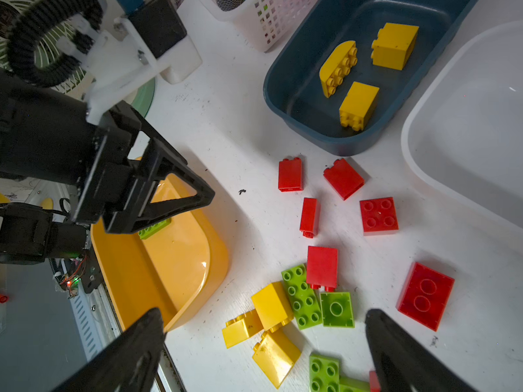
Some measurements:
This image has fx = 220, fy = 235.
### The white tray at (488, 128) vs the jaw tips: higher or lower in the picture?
In the picture, the white tray at (488, 128) appears higher than the jaw tips.

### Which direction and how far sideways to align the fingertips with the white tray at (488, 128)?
Something like 24.4 centimeters to the right.

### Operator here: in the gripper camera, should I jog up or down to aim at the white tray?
It has to go up to point at the white tray.

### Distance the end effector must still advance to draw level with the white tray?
17.9 centimeters or so.

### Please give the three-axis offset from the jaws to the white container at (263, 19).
The move is 0.5 centimeters to the right, 16.4 centimeters up and 36.3 centimeters forward.

